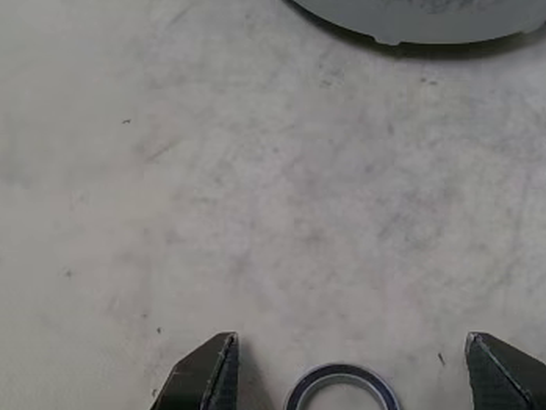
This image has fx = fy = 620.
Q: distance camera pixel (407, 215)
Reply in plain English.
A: 120 mm from the camera.
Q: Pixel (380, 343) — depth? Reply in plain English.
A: 105 mm.
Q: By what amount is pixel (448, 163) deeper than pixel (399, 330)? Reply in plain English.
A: 20 mm more distance.
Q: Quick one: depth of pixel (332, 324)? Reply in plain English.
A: That's 108 mm.
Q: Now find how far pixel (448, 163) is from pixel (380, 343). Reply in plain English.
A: About 42 mm.
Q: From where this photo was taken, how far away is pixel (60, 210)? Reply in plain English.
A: The camera is 124 mm from pixel (60, 210).
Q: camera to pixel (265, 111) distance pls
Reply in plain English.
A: Roughly 137 mm from the viewpoint.
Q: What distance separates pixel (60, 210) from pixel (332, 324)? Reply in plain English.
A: Somewhere around 59 mm.
